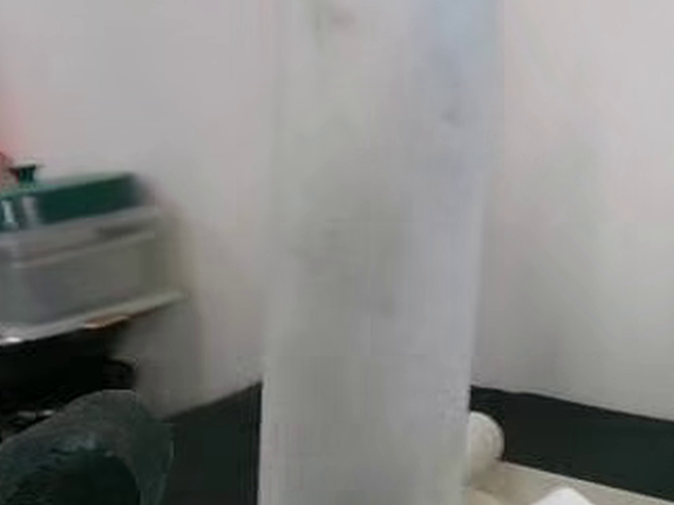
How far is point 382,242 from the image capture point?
96 mm

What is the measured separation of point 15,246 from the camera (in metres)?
1.015

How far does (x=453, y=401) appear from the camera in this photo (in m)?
0.100

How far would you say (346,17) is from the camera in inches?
3.74

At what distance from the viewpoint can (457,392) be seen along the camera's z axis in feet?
0.331

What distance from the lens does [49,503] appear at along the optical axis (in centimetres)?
7.3
